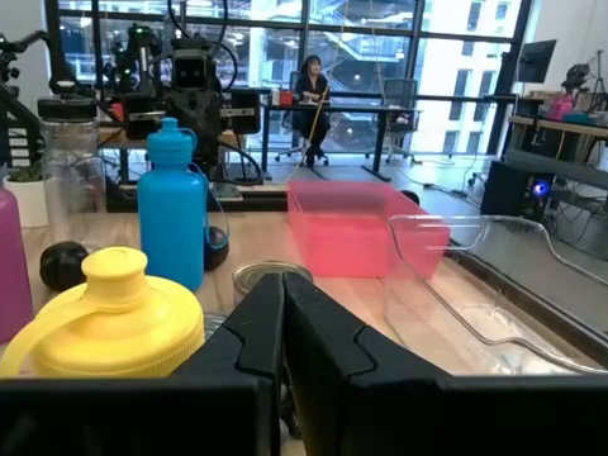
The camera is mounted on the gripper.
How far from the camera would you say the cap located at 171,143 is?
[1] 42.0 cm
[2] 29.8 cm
1
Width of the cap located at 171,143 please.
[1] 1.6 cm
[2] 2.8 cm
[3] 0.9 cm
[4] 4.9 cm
4
